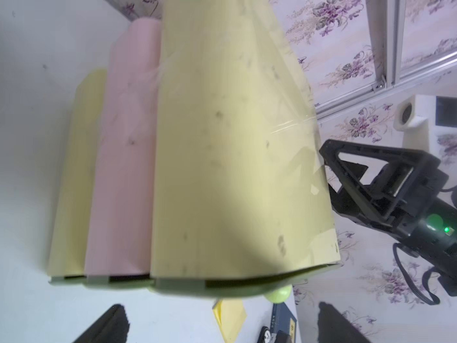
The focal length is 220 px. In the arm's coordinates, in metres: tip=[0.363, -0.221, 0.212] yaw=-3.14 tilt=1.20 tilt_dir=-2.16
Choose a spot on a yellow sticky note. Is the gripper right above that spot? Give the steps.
Yellow sticky note: at (230, 313)
Spot straight below the gripper: (45, 304)
Gap right in the picture ≈ 0.293 m
Gap up in the picture ≈ -0.023 m
Picture right, in the arm's axes = (cos(yaw), sin(yaw)) = (cos(-3.14), sin(-3.14)) = (-1.000, -0.002)
Picture up, in the arm's axes = (-sin(yaw), cos(yaw)) = (0.002, -1.000)
Move = gap right · picture right + gap up · picture up = 0.293 · (-1.000, -0.002) + (-0.023) · (0.002, -1.000) = (-0.293, 0.022) m
Target = tip + move = (0.363, -0.221) + (-0.293, 0.022) = (0.070, -0.199) m
Distance to move = √((-0.293)² + 0.022²) = 0.294 m
Lined up (within 0.02 m)? 0.294 ≥ 0.02, so no
